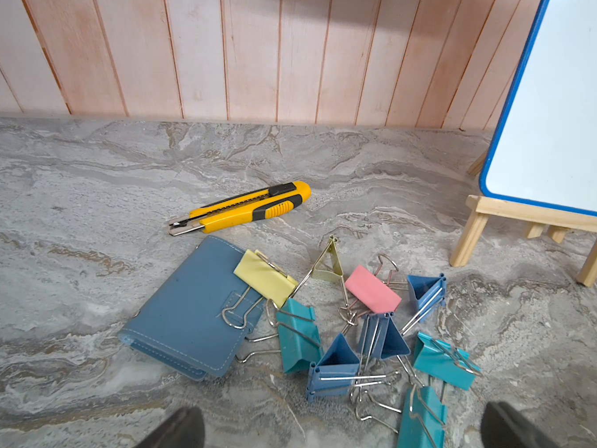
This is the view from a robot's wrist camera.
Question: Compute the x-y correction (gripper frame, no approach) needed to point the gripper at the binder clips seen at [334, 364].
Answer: Left 5 mm; down 66 mm

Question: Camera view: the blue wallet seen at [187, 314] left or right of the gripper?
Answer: Left

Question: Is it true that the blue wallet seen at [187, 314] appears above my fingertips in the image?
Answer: Yes

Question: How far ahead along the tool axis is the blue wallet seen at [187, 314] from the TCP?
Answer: 116 mm

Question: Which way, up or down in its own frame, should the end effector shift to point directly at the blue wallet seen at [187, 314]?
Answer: Down

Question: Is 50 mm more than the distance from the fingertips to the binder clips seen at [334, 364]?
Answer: No

